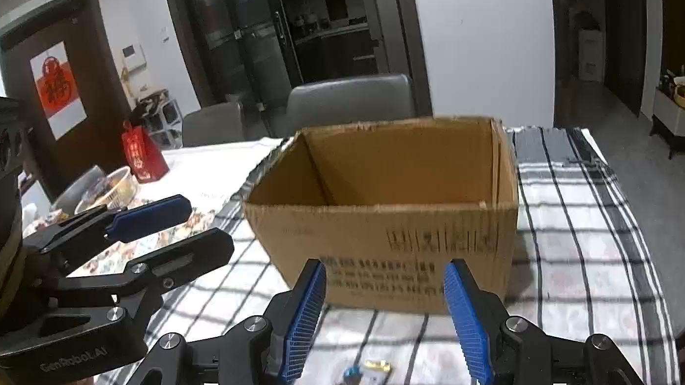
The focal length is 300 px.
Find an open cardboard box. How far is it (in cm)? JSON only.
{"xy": [390, 220], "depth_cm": 21.2}
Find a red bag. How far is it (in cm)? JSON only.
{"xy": [141, 153], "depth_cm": 71.5}
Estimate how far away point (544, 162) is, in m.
0.469
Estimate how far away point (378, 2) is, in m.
1.358
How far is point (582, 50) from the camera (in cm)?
249.8
